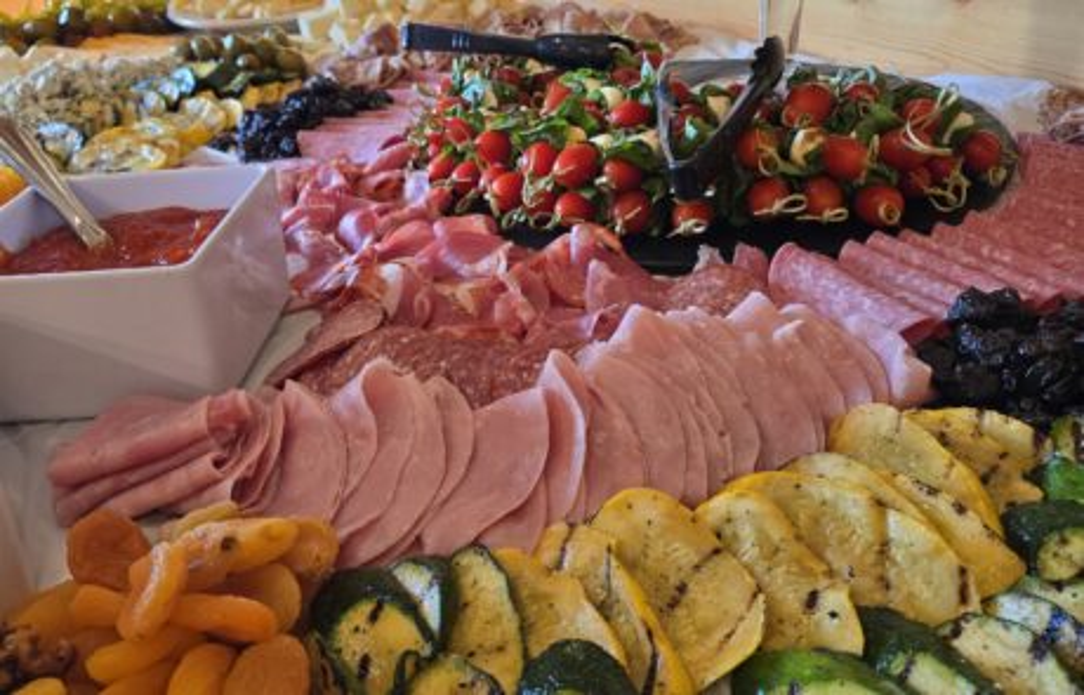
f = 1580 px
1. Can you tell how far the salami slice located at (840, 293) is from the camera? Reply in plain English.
The estimated depth of the salami slice located at (840, 293) from the camera is 31.4 inches.
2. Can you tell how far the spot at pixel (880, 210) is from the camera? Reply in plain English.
The estimated depth of the spot at pixel (880, 210) from the camera is 35.0 inches.
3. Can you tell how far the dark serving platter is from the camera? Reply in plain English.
The estimated depth of the dark serving platter from the camera is 35.9 inches.
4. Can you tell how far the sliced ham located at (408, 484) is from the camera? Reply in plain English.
The estimated depth of the sliced ham located at (408, 484) from the camera is 26.2 inches.
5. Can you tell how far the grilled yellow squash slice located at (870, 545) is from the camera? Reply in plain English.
The estimated depth of the grilled yellow squash slice located at (870, 545) from the camera is 24.1 inches.
